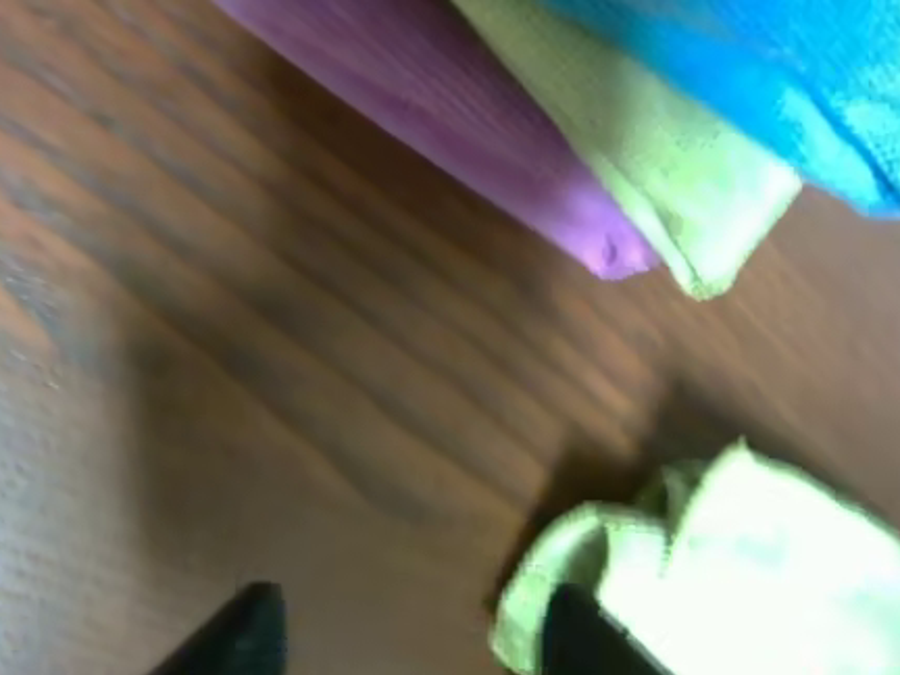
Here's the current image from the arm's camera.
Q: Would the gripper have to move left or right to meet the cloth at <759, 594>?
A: Right
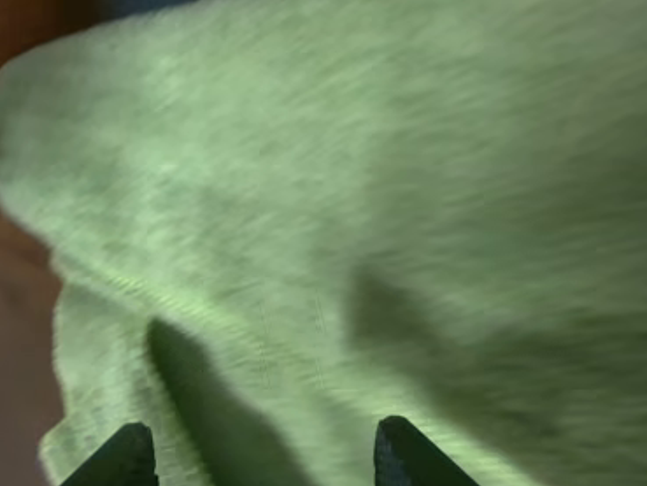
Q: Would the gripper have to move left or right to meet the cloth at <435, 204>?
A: Right
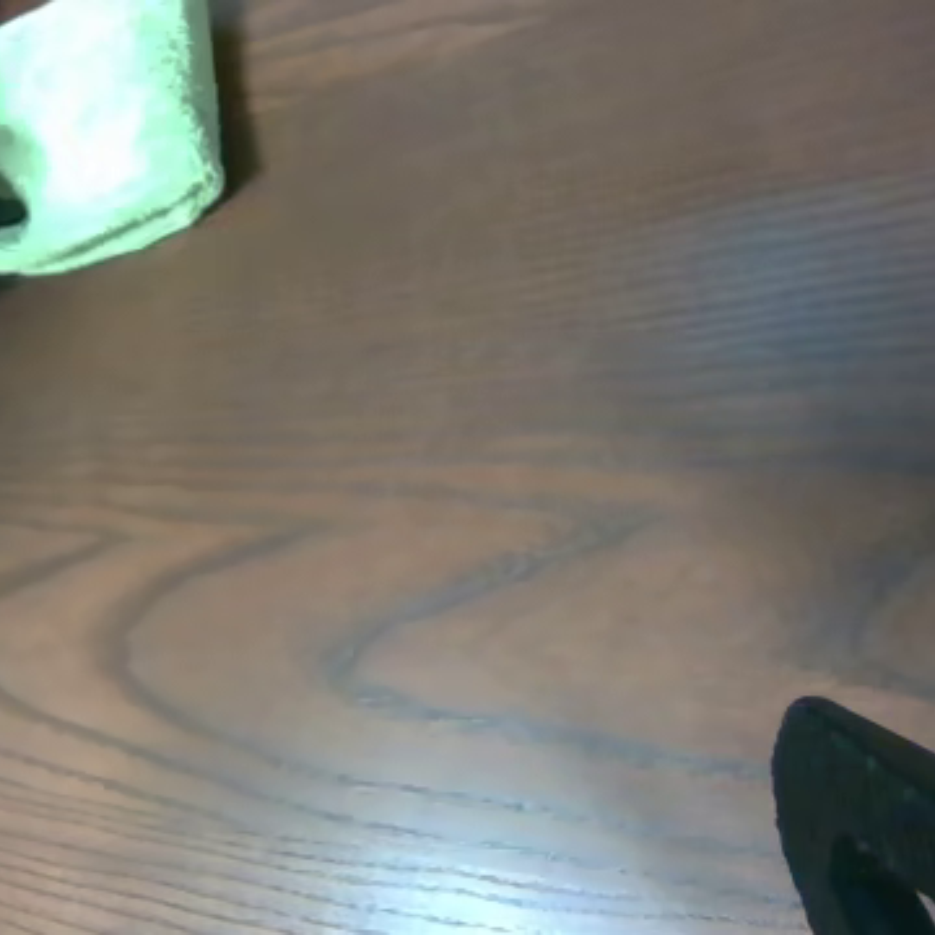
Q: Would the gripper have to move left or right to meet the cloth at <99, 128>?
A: Left
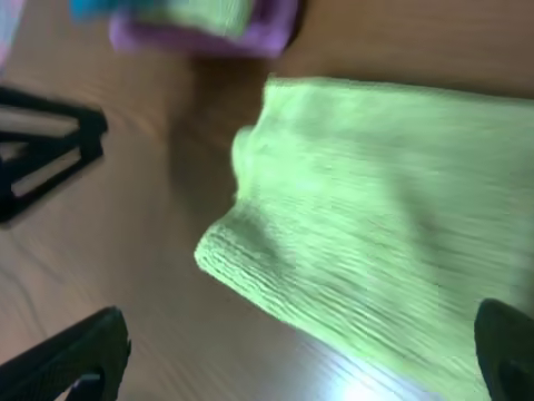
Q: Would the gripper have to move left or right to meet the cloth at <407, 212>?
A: Right
